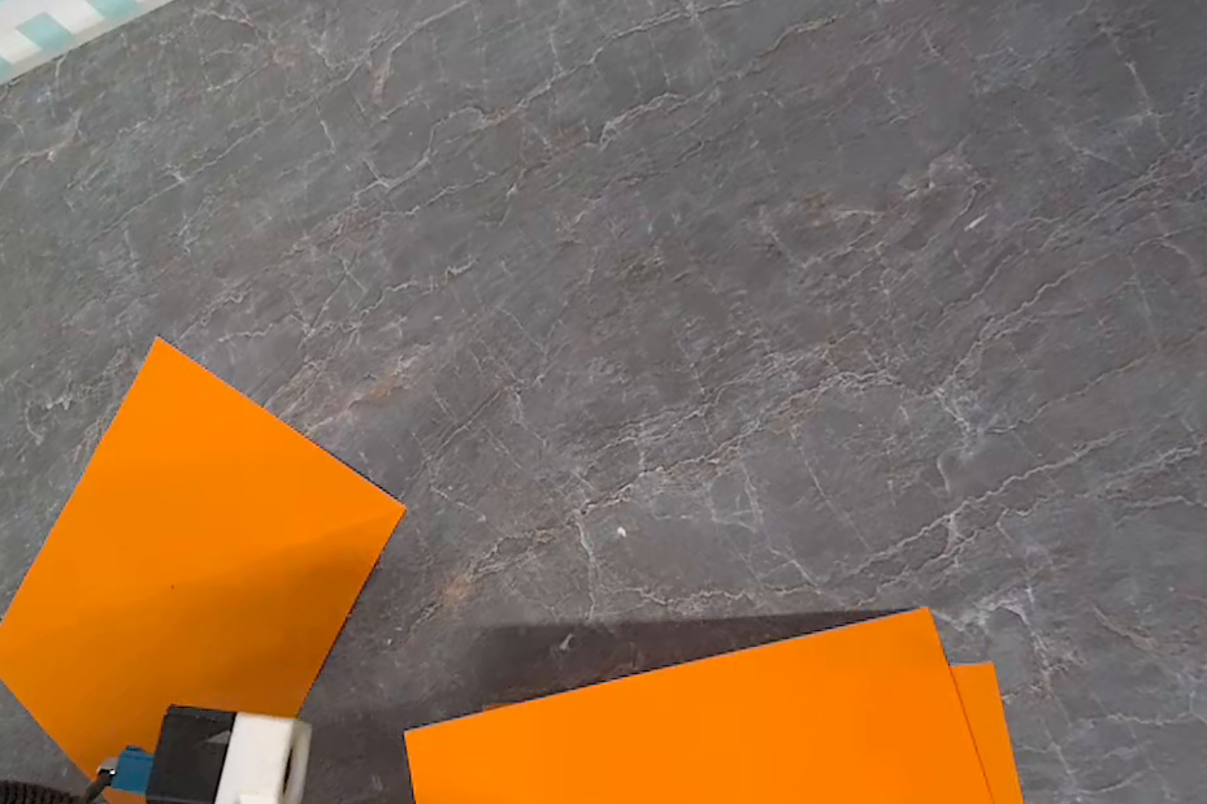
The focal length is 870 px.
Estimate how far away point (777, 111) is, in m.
0.377
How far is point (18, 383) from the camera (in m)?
0.525
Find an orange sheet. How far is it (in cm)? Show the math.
Position in the image: (190, 587)
Edge pixels: (91, 769), (283, 423)
Apparent span = sqrt((283 - 91)^2 + (769 - 423)^2) = 396 px
True span: about 18.7 cm
Distance = focal length * true span / apparent span = 870 * 18.7 / 396 = 41.1 cm
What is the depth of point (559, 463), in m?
0.377
